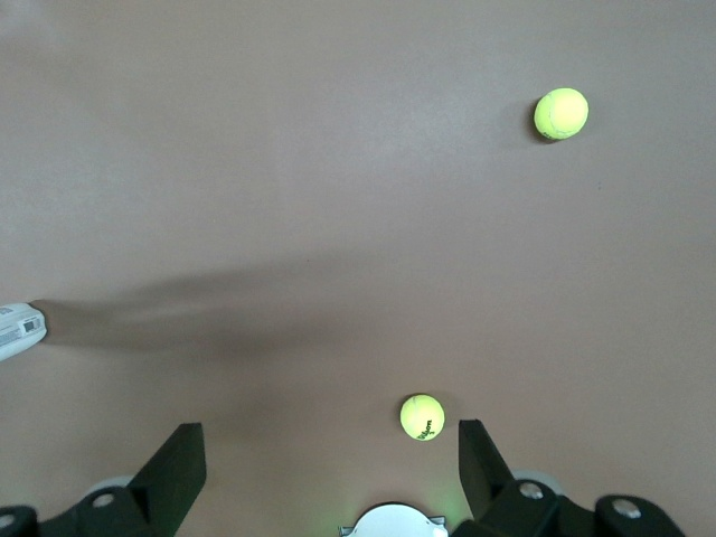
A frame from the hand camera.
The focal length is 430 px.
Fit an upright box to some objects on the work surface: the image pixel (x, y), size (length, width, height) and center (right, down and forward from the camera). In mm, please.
yellow tennis ball: [562, 113]; [60, 57, 55]; [270, -208, 584] mm
yellow tennis ball: [422, 417]; [64, 58, 56]; [100, 229, 677] mm

